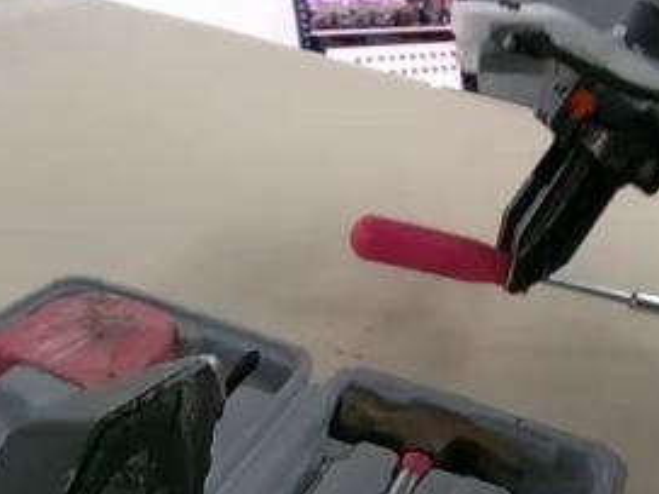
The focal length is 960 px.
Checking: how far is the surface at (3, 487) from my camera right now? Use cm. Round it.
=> Roughly 7 cm from the viewpoint.
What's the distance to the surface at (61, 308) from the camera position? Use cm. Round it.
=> The camera is 39 cm from the surface at (61, 308).
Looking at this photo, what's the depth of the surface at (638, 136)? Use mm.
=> It's roughly 370 mm from the lens.
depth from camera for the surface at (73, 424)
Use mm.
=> About 78 mm from the camera.
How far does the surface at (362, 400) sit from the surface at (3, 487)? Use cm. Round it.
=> It comes to 29 cm.
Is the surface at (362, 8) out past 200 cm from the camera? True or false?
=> false
